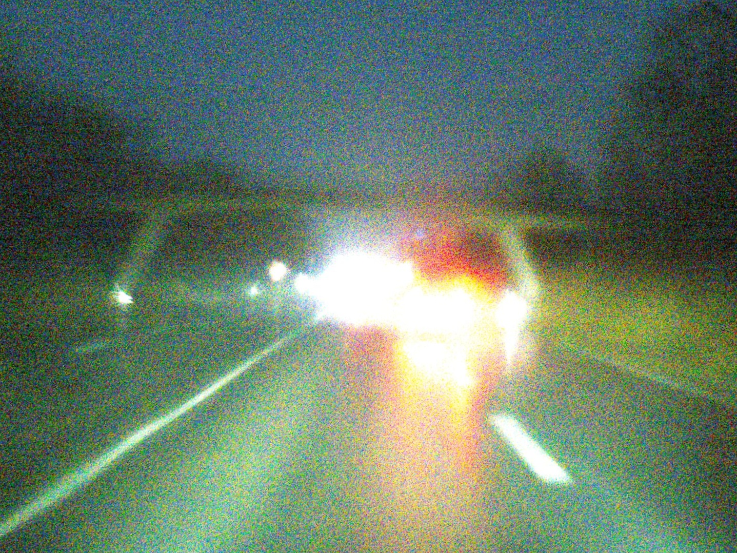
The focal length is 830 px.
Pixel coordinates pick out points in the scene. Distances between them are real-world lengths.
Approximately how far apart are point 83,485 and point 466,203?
3917cm

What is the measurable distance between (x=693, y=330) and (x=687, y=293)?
3926 millimetres

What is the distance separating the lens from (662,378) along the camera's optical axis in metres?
14.6

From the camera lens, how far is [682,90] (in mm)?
26456

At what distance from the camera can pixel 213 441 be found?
7.81 m

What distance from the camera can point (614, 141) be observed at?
36747 millimetres

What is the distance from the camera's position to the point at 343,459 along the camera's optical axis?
7.20 meters

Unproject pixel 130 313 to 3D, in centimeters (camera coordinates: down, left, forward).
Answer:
(151, 1032, 3624)

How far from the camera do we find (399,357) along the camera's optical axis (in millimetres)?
21467

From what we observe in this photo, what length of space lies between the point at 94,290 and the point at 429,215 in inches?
718

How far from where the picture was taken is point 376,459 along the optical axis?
282 inches

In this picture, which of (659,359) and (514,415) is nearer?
(514,415)

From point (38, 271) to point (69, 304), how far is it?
86.8 inches

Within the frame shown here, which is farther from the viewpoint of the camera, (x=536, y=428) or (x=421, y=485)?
(x=536, y=428)

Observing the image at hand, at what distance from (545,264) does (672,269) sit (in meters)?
26.0

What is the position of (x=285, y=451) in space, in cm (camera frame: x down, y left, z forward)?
(152, 76, 758)

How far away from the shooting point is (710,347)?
20.1m

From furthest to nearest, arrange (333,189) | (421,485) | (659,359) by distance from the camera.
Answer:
1. (333,189)
2. (659,359)
3. (421,485)

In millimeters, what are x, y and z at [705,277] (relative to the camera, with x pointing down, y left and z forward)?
(46, -11160, 27104)

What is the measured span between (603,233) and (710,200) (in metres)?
8.50

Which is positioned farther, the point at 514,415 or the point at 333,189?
the point at 333,189

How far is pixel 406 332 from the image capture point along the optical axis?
2148 centimetres

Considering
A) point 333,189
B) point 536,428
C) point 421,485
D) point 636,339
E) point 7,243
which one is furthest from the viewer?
point 333,189
